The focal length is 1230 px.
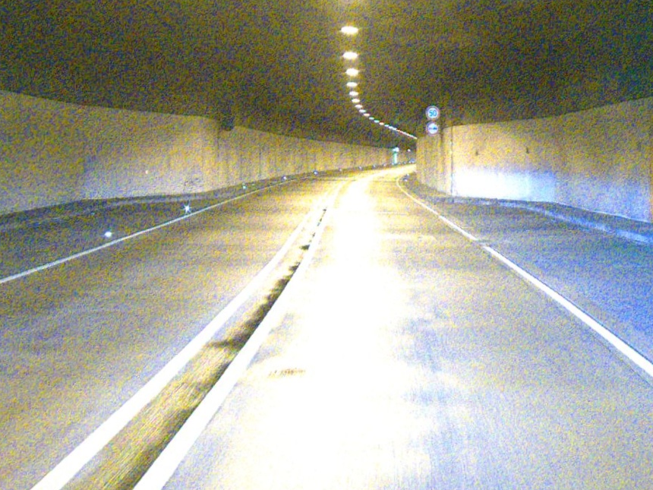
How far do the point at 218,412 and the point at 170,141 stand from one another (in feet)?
122

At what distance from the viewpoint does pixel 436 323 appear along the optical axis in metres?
11.6

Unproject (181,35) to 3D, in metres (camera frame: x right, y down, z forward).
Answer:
(-4.40, -6.06, 37.48)

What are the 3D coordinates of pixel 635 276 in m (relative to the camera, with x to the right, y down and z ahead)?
(3.88, 0.38, 15.17)

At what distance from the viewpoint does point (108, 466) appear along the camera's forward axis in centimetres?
640

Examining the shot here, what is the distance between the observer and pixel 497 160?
43186 millimetres

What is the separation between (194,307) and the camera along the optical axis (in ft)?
42.8

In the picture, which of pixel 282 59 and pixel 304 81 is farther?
pixel 304 81

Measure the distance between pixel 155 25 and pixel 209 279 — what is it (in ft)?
66.4

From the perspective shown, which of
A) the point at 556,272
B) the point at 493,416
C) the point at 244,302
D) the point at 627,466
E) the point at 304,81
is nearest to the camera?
the point at 627,466

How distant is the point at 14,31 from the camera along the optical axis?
30.2 meters

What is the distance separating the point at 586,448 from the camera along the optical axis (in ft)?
21.7

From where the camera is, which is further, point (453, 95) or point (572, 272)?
point (453, 95)

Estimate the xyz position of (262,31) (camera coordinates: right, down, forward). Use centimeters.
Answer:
(-188, -598, 3612)

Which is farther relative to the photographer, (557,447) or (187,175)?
(187,175)

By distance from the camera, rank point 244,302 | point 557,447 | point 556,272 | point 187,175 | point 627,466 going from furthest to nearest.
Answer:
point 187,175, point 556,272, point 244,302, point 557,447, point 627,466

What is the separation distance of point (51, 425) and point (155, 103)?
3620 centimetres

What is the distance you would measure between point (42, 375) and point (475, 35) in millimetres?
28308

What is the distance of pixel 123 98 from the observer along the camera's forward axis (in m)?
40.6

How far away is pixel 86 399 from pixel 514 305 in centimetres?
583

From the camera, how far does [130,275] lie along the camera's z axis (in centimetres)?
1629

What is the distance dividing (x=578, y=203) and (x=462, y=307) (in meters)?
20.5

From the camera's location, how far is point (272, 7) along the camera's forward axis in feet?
98.5
